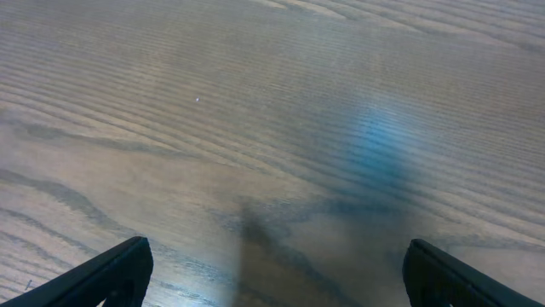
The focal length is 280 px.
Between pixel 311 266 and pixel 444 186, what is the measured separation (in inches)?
4.37

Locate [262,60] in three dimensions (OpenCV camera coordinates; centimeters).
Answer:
(-1.1, -8.6, 25.3)

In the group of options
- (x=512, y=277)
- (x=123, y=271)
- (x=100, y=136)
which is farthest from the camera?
(x=100, y=136)

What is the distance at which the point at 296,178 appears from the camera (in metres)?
0.20

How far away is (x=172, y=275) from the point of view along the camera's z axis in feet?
0.58

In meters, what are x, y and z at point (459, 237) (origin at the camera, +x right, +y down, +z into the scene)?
(0.121, 0.055, 0.180)

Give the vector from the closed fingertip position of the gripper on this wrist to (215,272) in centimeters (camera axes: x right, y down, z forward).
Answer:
(-3.7, 4.1, 8.0)

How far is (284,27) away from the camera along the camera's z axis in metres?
0.27

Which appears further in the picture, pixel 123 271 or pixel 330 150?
pixel 330 150

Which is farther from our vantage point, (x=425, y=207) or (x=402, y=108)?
(x=402, y=108)

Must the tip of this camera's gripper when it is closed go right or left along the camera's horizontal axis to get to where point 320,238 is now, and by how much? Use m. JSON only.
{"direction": "right", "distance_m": 0.031}

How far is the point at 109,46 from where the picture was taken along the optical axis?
26.7 cm

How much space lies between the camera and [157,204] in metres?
0.20

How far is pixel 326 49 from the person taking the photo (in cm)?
25.6

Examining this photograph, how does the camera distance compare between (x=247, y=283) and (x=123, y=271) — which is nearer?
(x=123, y=271)

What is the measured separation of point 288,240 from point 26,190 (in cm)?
19.7

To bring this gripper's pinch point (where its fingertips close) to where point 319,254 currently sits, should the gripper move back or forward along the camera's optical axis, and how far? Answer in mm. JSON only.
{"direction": "forward", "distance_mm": 83}

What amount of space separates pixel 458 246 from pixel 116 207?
234mm

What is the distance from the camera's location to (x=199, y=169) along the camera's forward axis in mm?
207

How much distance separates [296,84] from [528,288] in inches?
8.18

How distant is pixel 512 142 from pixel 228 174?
0.709 feet

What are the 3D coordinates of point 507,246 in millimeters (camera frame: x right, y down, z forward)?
(150, 59, 177)

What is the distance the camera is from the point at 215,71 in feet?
0.81

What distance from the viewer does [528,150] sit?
0.20 meters

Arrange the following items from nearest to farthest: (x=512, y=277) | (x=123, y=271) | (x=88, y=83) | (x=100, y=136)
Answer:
(x=123, y=271)
(x=512, y=277)
(x=100, y=136)
(x=88, y=83)

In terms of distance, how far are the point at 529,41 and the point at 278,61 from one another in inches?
9.21

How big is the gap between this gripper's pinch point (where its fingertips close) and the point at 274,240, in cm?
9.1
